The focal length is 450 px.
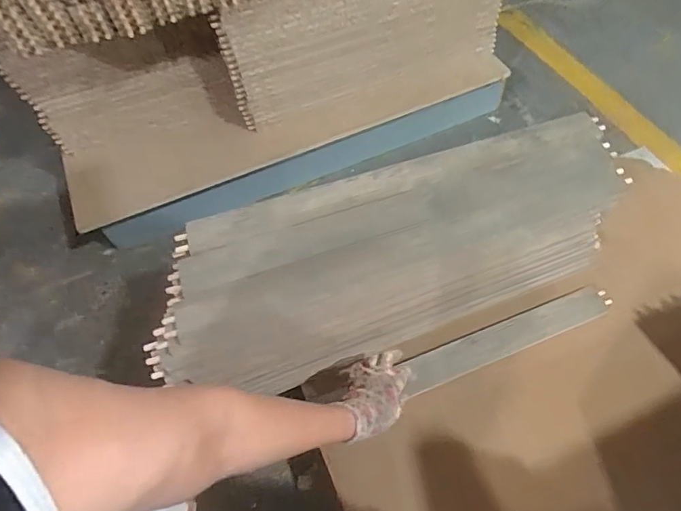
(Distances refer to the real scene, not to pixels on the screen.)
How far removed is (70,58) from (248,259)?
2.100ft

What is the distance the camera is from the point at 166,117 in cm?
108.8

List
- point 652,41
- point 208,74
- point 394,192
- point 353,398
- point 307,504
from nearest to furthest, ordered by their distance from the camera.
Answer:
point 353,398 → point 394,192 → point 307,504 → point 208,74 → point 652,41

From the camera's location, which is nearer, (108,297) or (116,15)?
(116,15)

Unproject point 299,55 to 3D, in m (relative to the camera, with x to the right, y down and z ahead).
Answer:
(-0.086, -0.433, 0.990)

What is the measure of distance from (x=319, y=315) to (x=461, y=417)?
311 millimetres

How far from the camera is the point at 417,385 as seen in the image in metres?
0.74

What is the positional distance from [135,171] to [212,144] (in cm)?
20.4

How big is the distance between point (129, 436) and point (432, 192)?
49.4 cm

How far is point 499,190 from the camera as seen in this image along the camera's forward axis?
652mm

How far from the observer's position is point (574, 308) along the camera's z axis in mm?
784

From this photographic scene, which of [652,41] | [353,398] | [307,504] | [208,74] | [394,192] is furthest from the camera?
[652,41]

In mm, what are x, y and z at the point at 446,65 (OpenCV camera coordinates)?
(273, -486, 1138)

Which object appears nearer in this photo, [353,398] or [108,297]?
[353,398]

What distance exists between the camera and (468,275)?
0.68 m

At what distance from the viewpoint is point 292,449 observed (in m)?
0.48

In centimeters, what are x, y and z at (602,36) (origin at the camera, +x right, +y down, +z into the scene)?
(88.3, -73.6, 145.3)

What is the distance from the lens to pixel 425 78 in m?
1.15

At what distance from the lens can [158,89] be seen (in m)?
1.04

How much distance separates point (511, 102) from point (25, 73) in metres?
1.13

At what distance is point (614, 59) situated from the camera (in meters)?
1.48

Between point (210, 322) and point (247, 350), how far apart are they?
0.07 metres
